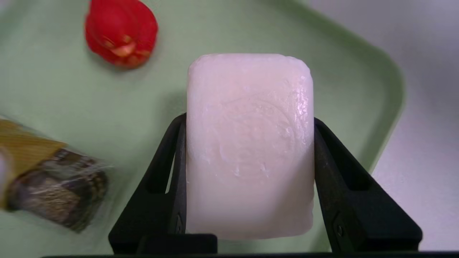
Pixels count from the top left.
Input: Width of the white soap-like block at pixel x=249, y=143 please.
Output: about 2.4 in
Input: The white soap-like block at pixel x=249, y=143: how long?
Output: about 3.5 in
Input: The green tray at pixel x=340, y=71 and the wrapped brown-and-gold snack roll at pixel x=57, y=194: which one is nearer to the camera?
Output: the wrapped brown-and-gold snack roll
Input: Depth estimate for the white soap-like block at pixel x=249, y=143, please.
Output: about 4.3 in
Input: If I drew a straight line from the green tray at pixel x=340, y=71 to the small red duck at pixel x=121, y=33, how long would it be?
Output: about 5.9 in
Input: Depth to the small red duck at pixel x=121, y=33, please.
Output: about 5.0 in
